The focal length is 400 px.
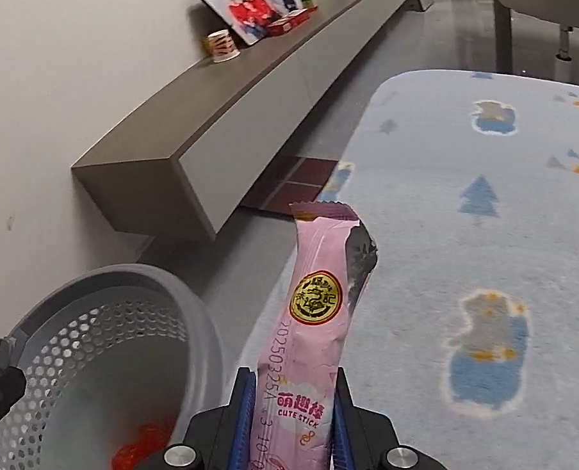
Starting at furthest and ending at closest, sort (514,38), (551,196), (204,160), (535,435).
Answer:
(514,38), (204,160), (551,196), (535,435)

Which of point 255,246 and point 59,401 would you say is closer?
point 59,401

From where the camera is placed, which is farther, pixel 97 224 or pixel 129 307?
pixel 97 224

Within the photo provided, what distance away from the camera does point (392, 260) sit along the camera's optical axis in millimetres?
283

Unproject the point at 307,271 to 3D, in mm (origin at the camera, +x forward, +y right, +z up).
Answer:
(113, 5, -10)

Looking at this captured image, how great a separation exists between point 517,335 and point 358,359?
10.5cm

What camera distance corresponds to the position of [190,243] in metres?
1.081

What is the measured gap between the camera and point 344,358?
0.235m

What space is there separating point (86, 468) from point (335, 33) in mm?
1317

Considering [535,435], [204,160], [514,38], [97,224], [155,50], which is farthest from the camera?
[514,38]

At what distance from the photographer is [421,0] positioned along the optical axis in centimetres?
251.0

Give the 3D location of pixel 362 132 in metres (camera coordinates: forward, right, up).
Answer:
(0.426, 0.080, 0.116)

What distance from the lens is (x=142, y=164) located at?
67.6 cm

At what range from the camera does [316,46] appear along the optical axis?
1.083m

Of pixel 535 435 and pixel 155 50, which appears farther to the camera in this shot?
pixel 155 50

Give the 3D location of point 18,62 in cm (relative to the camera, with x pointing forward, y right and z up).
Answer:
(61.7, -54.9, 38.2)

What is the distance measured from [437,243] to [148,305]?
0.255 meters

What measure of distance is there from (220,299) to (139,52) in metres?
0.672

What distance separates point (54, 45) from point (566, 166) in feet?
3.052

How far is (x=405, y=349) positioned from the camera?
228 mm

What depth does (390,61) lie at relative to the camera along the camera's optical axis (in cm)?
179.5

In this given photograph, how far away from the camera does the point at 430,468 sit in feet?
0.217

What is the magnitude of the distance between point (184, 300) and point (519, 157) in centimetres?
33.3
